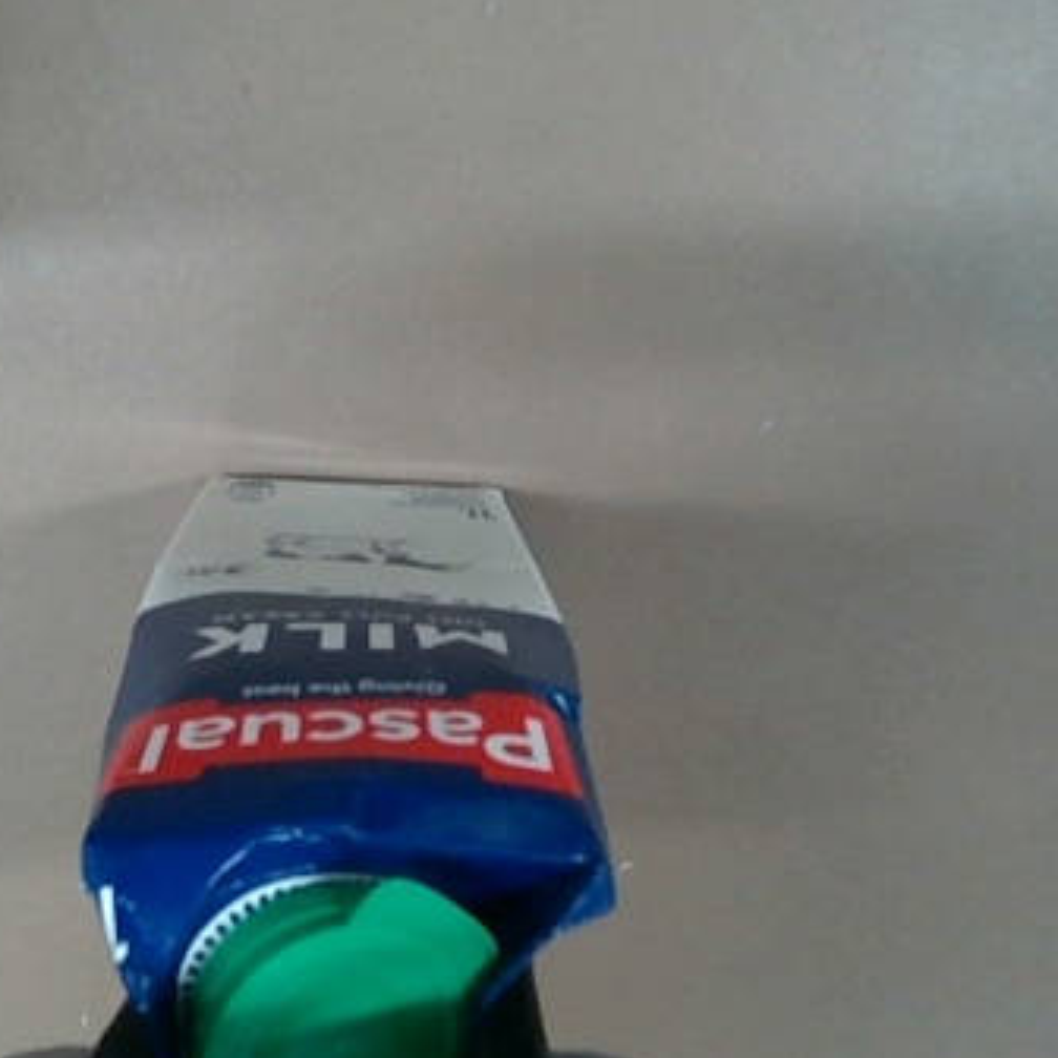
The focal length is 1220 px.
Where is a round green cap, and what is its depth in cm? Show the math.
Location: (332, 996)
Edge pixels: (190, 1034), (464, 1034)
Span in the image = 464 - 190 = 274 px
Real span ≈ 2.9 cm
Distance from the camera = focal length * real span / span in the image = 1220 * 2.9 / 274 = 12.9 cm
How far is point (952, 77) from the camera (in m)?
0.29
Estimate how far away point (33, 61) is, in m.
0.28
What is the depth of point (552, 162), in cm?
29.3
